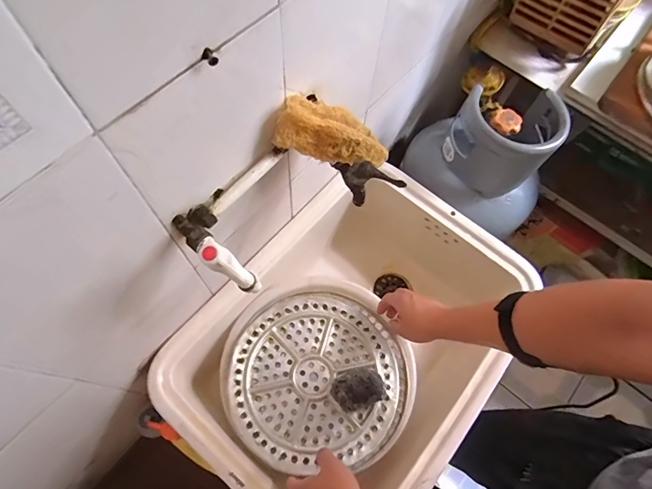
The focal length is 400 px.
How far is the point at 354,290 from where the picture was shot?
2.512 ft

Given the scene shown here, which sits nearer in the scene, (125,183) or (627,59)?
(125,183)

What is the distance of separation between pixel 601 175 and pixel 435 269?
2.041 feet

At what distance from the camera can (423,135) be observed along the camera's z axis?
92.2 centimetres

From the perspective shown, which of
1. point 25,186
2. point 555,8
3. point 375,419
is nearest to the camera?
point 25,186

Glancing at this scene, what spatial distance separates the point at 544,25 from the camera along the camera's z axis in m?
0.821

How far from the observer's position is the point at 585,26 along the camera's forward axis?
0.782 meters

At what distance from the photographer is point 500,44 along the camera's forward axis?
0.918m

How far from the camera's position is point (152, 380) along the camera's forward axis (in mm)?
625

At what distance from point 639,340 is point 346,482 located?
1.204 ft

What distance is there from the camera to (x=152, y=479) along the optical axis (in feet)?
2.749

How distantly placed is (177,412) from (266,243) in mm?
310

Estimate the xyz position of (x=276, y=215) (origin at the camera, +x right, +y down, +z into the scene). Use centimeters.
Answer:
(-9.1, -5.2, 73.4)

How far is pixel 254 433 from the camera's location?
24.95 inches

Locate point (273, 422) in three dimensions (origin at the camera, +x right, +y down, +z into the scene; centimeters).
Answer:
(-8.5, 28.6, 64.6)

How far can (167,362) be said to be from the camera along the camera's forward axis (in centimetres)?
63.8

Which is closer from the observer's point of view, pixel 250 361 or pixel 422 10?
pixel 250 361

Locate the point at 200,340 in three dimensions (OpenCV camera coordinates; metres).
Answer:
(-0.211, 0.161, 0.676)

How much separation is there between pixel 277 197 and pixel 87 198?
39.5 cm

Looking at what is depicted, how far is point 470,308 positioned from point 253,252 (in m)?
0.381

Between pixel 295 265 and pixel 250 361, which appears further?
pixel 295 265

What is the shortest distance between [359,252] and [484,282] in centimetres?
27.0

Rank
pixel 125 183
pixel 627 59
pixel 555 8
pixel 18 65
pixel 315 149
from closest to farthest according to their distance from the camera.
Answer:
pixel 18 65 → pixel 125 183 → pixel 315 149 → pixel 555 8 → pixel 627 59
